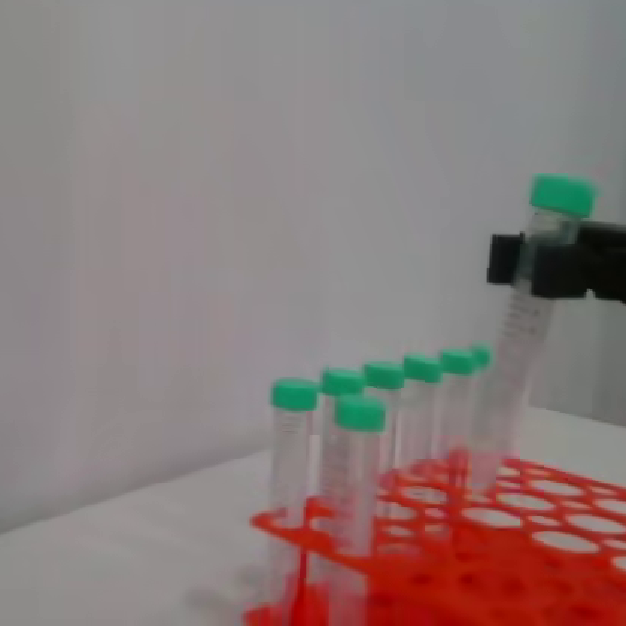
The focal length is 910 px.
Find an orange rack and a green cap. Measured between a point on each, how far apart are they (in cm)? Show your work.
Orange rack: pixel (556, 547), depth ≈ 43.1 cm
Green cap: pixel (361, 413), depth ≈ 37.4 cm
Difference across the image ≈ 12.3 cm
Depth difference = 43.1 - 37.4 = 5.7 cm
Distance = sqrt(difference across the image^2 + depth difference^2) = sqrt(12.3^2 + 5.7^2) = 13.6 cm
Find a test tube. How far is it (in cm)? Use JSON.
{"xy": [295, 395], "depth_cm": 39.8}
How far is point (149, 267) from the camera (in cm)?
58.8
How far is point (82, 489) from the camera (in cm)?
56.0
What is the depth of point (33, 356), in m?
0.527
